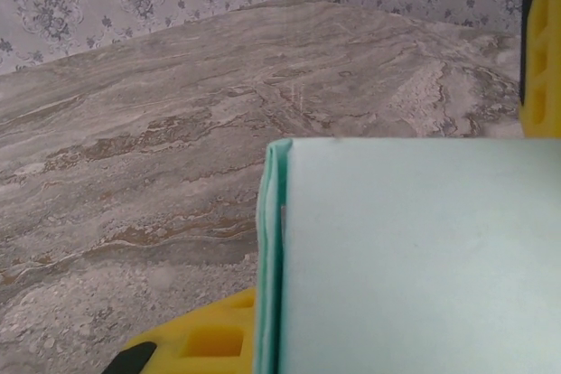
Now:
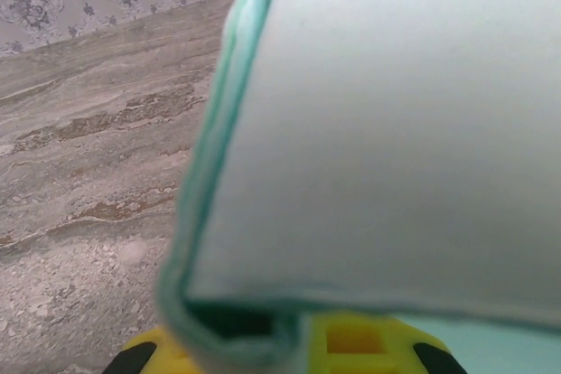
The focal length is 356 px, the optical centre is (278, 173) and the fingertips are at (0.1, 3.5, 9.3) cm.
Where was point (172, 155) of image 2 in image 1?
[193, 182]
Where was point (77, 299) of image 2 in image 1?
[115, 320]
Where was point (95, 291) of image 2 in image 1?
[131, 313]
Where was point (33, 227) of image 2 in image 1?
[70, 248]
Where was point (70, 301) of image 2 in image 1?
[109, 322]
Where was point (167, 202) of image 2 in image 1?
[191, 230]
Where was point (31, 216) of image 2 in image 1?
[67, 237]
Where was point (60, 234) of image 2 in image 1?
[94, 256]
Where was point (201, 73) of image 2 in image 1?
[218, 96]
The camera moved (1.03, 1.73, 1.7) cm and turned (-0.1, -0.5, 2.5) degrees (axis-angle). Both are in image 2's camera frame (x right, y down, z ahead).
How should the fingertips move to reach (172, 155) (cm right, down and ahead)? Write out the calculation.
In image 1: (193, 182)
Lens distortion: small
Without the rotation = (193, 182) rotated by (0.1, 0.5, -2.5) degrees = (197, 185)
Disparity in y = 185 - 155 = 30 px
Pixels from centre = 185 - 173 = 12 px
Depth = (focal length * move down - pixels from centre * move ahead) / disparity = (356 * 1.73 - 12 * 1.7) / 30 = (615.88 - 20.4) / 30 = 595.48 / 30 = 19.8 cm
Right of the camera = (x - centre x) * depth / focal length = (172 - 278) * 19.8 / 356 = -5.9 cm
Down from the camera = (y - centre y) * depth / focal length = (155 - 173) * 19.8 / 356 = -1.0 cm
Offset = (right, down, depth) - fingertips = (-5.9, -1.0, 19.8) - (0.1, 3.5, 9.3) = (-6.0, -4.5, 10.5) cm
Between the fingers? no
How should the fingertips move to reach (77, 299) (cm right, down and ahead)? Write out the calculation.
In image 1: (115, 320)
Lens distortion: small
Without the rotation = (115, 320) rotated by (0.1, 0.5, -2.5) degrees = (125, 326)
Disparity in x = 125 - 77 = 48 px
Pixels from centre = 125 - 278 = -153 px
Depth = (focal length * move right - pixels from centre * move ahead) / disparity = (356 * 1.03 - (-153) * 1.7) / 48 = (366.68 - (-260.1)) / 48 = 626.78 / 48 = 13.1 cm
Right of the camera = (x - centre x) * depth / focal length = (77 - 278) * 13.1 / 356 = -7.4 cm
Down from the camera = (y - centre y) * depth / focal length = (299 - 173) * 13.1 / 356 = 4.6 cm
Offset = (right, down, depth) - fingertips = (-7.4, 4.6, 13.1) - (0.1, 3.5, 9.3) = (-7.5, 1.1, 3.8) cm
Between the fingers? no
